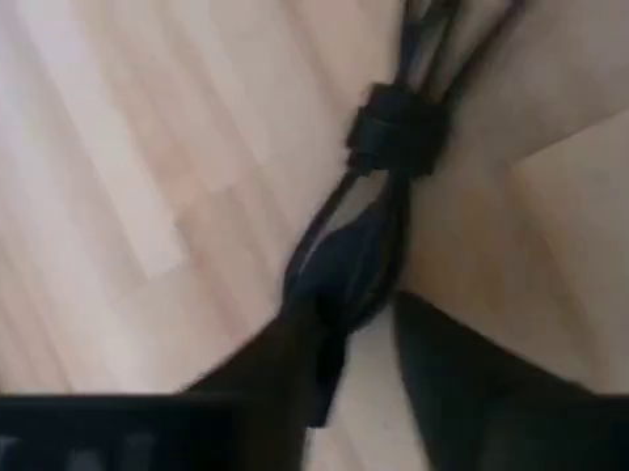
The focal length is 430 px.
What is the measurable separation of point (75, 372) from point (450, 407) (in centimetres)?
16.2

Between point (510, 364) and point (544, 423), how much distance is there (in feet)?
0.071

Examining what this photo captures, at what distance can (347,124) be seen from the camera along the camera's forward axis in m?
0.110

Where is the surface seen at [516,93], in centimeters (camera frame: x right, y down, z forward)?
(4.5, -3.1, 9.3)

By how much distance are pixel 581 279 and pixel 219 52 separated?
111 mm

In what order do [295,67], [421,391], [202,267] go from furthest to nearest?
[202,267]
[295,67]
[421,391]

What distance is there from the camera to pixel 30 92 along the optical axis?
0.158 m

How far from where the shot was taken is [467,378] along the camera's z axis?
6.5cm

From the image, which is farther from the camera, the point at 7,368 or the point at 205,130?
the point at 7,368

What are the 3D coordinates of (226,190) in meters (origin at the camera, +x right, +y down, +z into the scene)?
(-0.027, -0.014, 0.129)

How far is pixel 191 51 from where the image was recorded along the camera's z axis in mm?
126

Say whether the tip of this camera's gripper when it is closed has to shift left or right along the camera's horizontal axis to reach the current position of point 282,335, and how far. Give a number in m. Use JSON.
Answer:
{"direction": "left", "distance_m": 0.017}

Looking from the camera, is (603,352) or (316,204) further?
(316,204)

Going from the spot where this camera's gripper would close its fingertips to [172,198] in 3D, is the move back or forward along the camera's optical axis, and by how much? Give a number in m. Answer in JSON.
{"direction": "forward", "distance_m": 0.029}

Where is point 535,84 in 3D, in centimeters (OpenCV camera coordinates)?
(4.8, -3.3, 9.1)

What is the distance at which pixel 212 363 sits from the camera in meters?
0.142

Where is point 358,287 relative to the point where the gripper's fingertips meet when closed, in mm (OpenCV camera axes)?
(-1, -8, -6)

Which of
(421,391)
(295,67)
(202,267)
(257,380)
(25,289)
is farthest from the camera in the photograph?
(25,289)

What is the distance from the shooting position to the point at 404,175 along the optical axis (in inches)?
3.88

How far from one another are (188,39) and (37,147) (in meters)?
0.080

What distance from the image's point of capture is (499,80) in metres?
0.094

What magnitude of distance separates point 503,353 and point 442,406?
14 mm

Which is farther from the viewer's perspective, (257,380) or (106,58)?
(106,58)

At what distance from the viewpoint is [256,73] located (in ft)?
0.389

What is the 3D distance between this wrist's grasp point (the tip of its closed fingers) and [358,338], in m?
0.013

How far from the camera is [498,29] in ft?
0.302

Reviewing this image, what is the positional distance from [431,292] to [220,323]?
2.72 inches
